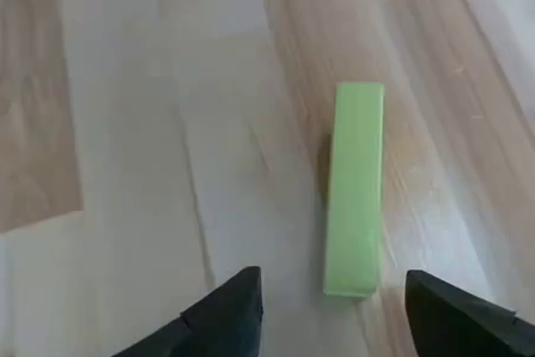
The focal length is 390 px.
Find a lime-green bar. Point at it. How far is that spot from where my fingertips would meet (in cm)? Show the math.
Where the fingertips would meet: at (337, 285), depth ≈ 10.9 cm
Lime-green bar: at (354, 219), depth ≈ 10.8 cm
Forward = object depth - fingertip depth = 10.8 - 10.9 = -0.1 cm
Right of the fingertips ≈ 0.5 cm
Down from the fingertips ≈ -1.8 cm
Straight-line distance = √(forward² + right² + down²) = √((-0.1)² + 0.5² + (-1.8)²) = 1.9 cm
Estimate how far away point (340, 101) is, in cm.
11.6
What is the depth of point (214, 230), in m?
0.140
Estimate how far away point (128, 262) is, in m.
0.141
